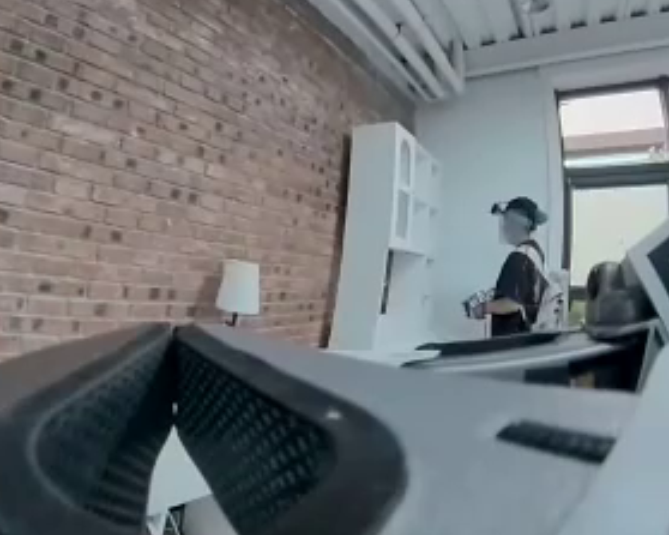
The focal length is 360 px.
### What's the depth of the spot at pixel column 471, row 262 in this frame? Report lengths in feet.
approximately 10.1 feet

### What's the depth of the spot at pixel column 499, row 200 in this frame? Report lengths in feet.
approximately 9.8 feet

### Find the depth of the spot at pixel column 485, row 3. Report lengths in feet.
approximately 7.6 feet

### Depth reading at the spot at pixel column 442, row 137? Report lengths in feet.
approximately 10.4 feet

